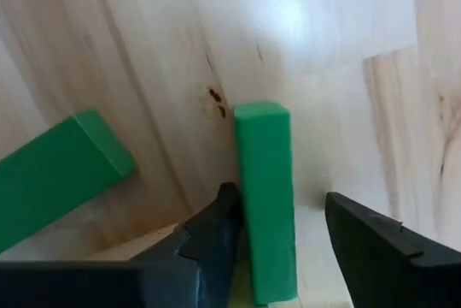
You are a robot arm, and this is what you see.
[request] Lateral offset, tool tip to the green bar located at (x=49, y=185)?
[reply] left: 0.076 metres
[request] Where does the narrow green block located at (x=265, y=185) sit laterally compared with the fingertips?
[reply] left: 0.009 metres
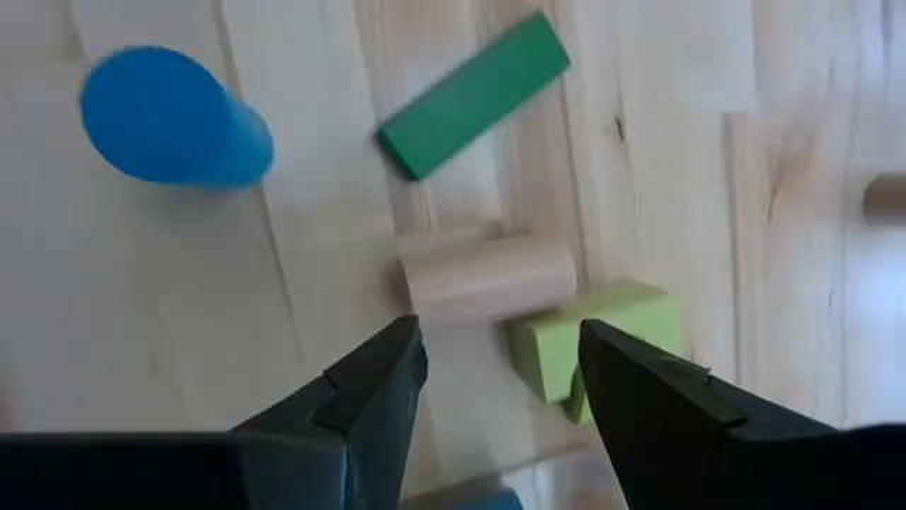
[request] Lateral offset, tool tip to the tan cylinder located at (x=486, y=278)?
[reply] left: 0.003 metres
